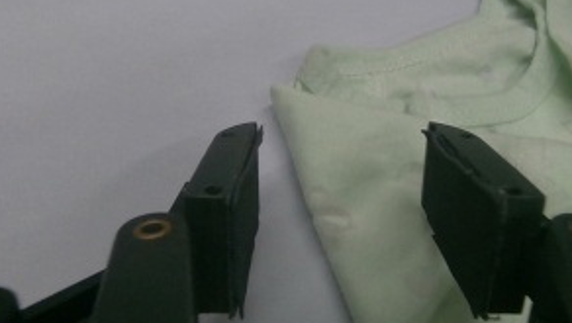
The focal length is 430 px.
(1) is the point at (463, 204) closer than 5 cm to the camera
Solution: No.
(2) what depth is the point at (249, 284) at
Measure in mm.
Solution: About 107 mm.
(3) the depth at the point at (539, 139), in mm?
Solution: About 125 mm.
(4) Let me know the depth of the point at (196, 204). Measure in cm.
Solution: About 6.9 cm.
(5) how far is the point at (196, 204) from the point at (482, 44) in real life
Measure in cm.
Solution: About 13.5 cm.
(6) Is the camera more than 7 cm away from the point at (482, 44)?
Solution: Yes.
